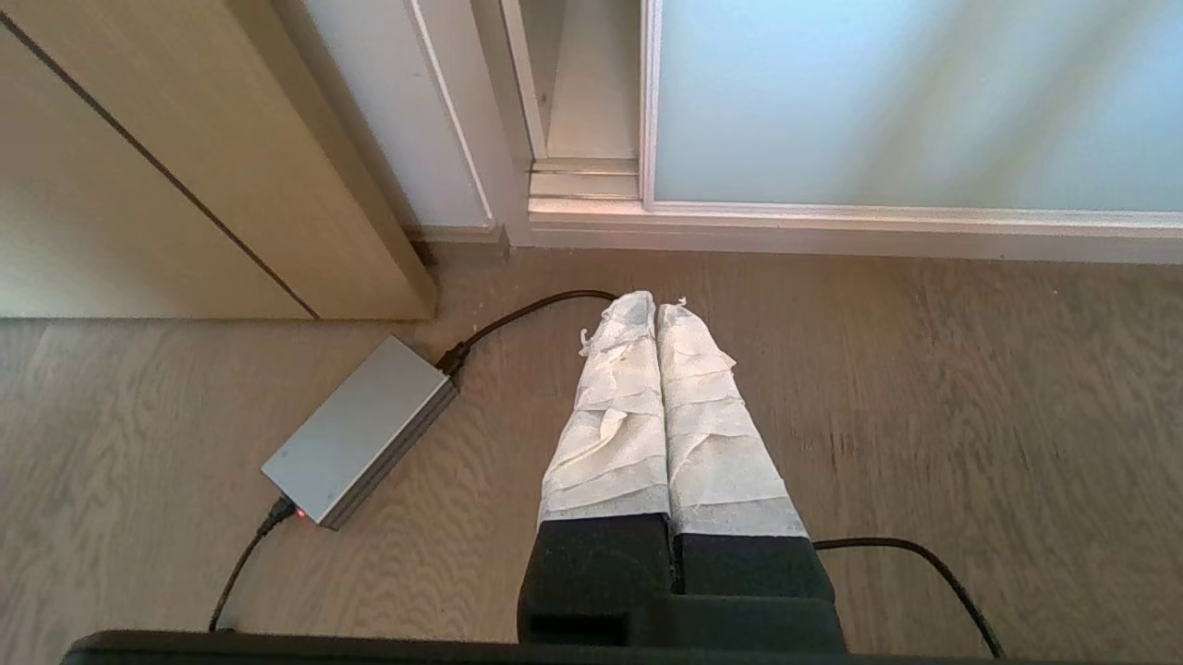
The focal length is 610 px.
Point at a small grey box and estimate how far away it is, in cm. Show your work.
Position in the image: (359, 432)
Opposite edges: (294, 502), (426, 362)
Apparent size = sqrt((426 - 294)^2 + (502 - 362)^2) = 192 px
Actual size ≈ 20.6 cm
Distance = focal length * actual size / apparent size = 610 * 20.6 / 192 = 65.4 cm
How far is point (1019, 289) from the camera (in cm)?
79.4
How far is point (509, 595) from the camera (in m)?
0.659
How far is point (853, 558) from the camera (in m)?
0.663
